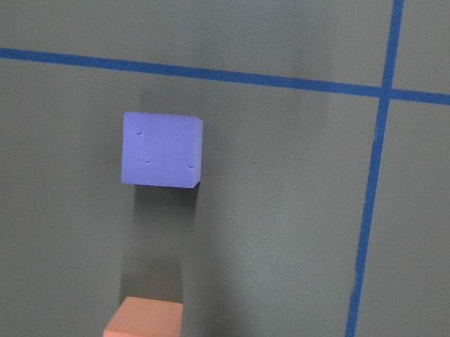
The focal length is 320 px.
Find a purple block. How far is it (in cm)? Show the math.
Pixel: (162, 154)
Endpoints: (159, 185), (164, 114)
Size in the image = sqrt((164 - 159)^2 + (185 - 114)^2) = 71 px
True size: about 5.9 cm
Depth = focal length * true size / size in the image = 320 * 5.9 / 71 = 26.6 cm
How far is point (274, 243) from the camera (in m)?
0.336
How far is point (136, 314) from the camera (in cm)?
31.3
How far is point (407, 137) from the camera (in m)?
0.323
